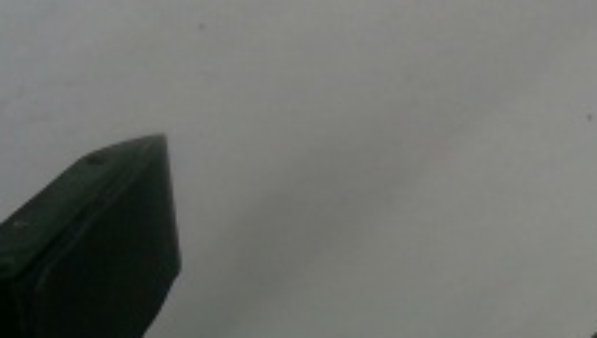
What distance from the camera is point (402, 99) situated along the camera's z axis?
0.188 metres

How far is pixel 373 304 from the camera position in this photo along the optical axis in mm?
190

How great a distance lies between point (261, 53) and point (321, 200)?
4.7 cm

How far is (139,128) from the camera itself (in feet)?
0.601

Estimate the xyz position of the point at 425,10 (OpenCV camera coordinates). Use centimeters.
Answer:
(3.9, -4.9, 18.7)

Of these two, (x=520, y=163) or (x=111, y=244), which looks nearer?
(x=111, y=244)

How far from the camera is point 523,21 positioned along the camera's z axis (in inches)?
7.48

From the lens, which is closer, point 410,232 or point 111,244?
point 111,244

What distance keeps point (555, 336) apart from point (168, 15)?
15.4 cm

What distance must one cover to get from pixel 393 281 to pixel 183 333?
0.205 feet

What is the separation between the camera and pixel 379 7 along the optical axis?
186 mm

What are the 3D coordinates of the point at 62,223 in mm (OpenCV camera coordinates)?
(-26, 6, 74)

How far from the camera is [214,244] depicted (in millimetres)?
186

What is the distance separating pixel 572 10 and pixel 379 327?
11.8cm

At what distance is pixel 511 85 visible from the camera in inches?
7.50

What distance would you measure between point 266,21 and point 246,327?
0.089m

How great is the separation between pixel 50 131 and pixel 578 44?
161 millimetres

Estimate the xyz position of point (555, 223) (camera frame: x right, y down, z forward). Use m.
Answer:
(0.082, 0.018, 0.194)

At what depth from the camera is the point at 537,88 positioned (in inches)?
7.53

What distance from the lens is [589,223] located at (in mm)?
194

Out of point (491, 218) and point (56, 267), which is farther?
point (491, 218)
